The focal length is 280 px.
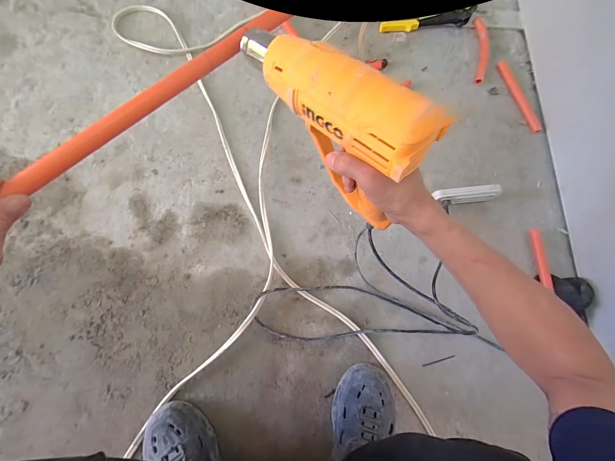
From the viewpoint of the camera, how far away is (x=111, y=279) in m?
0.611

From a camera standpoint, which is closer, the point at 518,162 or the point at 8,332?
the point at 8,332

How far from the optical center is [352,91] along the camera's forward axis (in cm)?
23.8

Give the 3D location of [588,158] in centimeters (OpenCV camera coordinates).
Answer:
(81.9, -20.9, 80.8)

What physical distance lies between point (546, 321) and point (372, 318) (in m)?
0.365

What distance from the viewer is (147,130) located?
716mm

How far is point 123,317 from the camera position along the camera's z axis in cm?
59.6

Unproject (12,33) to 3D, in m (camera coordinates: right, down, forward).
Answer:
(-0.809, -0.540, 0.791)

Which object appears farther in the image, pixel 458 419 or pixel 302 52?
pixel 458 419

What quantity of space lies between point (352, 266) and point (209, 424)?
0.426 m

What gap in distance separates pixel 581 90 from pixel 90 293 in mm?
1466

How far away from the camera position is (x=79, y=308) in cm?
59.8

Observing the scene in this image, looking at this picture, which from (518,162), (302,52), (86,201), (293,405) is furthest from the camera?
(518,162)

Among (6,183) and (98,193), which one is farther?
(98,193)

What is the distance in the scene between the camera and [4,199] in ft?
0.855

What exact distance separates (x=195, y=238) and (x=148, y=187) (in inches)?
6.88

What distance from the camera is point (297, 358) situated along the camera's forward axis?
587 millimetres

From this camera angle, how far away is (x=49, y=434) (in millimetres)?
538

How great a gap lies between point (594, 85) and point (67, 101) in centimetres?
147.2

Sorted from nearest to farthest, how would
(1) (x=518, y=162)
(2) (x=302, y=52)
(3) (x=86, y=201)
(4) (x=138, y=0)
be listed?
(2) (x=302, y=52)
(3) (x=86, y=201)
(1) (x=518, y=162)
(4) (x=138, y=0)

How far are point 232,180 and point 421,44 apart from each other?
0.681 meters

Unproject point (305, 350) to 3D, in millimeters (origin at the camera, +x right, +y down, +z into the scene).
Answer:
(-3, 253, 590)

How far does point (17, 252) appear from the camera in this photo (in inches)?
24.49
